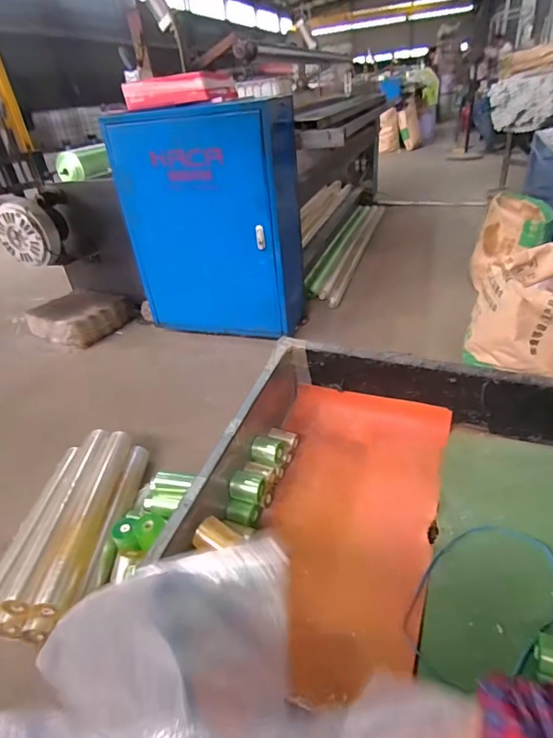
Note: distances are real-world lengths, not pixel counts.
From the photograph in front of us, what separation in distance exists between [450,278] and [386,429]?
1.369 meters

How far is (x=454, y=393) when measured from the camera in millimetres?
1058

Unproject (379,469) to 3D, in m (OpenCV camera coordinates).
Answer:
(0.249, 0.243, 1.026)

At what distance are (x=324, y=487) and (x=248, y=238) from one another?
1.003 metres

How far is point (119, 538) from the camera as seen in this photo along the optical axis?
1.050 m

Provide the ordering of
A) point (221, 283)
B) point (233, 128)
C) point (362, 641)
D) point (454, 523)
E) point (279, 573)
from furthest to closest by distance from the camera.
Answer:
point (221, 283)
point (233, 128)
point (454, 523)
point (362, 641)
point (279, 573)

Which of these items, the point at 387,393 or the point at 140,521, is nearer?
the point at 140,521

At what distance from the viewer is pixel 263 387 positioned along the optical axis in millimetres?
1117

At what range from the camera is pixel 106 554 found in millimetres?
1023

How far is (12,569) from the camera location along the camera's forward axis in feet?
3.201

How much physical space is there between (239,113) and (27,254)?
4.004ft

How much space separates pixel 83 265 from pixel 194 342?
745 millimetres

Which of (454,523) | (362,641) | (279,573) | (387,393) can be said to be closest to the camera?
(279,573)

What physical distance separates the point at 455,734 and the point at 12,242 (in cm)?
226.9

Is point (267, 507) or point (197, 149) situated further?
point (197, 149)

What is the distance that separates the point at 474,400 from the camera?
1048mm

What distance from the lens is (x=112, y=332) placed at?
2109 mm

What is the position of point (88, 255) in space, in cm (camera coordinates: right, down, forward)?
(-96.9, -58.5, 219.4)

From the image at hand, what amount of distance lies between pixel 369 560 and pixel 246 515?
29.3cm

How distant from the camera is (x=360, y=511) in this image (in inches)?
37.94

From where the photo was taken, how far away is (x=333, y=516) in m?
0.964

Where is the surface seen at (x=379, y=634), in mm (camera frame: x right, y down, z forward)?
(203, 522, 837)

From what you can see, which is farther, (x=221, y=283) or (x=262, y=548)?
(x=221, y=283)
